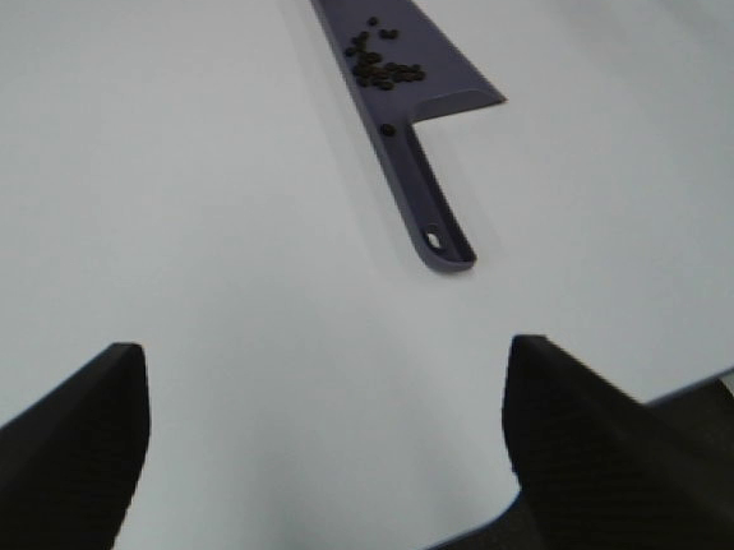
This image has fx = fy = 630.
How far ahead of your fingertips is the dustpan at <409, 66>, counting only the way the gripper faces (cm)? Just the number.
42.5
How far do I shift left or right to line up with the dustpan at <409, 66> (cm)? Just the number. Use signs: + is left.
-7.7
